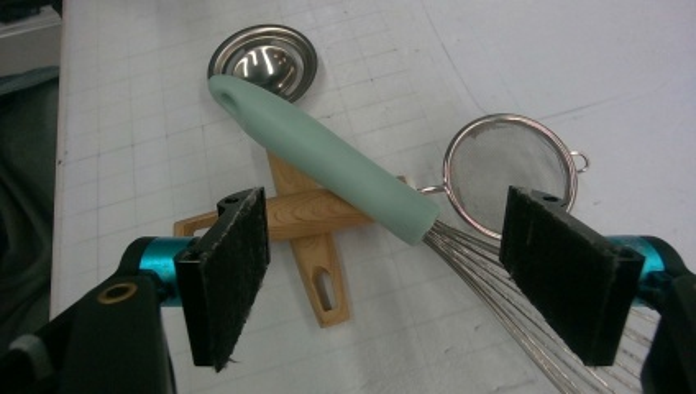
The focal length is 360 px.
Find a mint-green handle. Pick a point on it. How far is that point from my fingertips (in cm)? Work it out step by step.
Where the fingertips would meet: at (376, 216), depth ≈ 11.2 cm
Mint-green handle: at (283, 128), depth ≈ 16.1 cm
Forward = object depth - fingertip depth = 16.1 - 11.2 = 4.9 cm
Right of the fingertips ≈ -3.8 cm
Down from the fingertips ≈ -3.7 cm
Total distance = sqrt(forward^2 + right^2 + down^2) = sqrt(4.9^2 + (-3.8)^2 + (-3.7)^2) = 7.2 cm
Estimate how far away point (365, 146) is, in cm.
22.3
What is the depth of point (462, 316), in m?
0.182
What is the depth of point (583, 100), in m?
0.223
